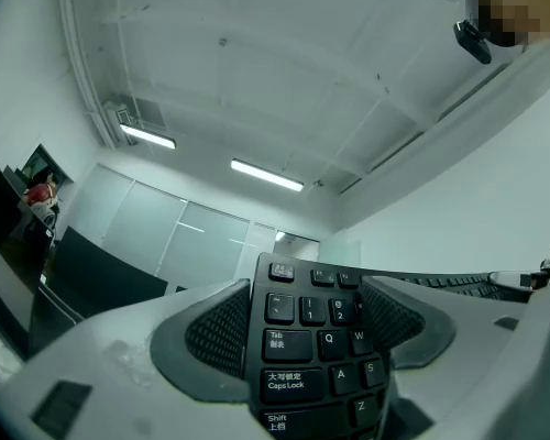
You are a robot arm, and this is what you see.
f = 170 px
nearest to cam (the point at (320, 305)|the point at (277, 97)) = point at (320, 305)
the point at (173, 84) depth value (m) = 2.06
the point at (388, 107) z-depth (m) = 1.59
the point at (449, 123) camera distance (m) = 1.16
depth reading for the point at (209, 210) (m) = 2.92
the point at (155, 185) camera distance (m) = 2.80
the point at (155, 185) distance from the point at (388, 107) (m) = 4.03
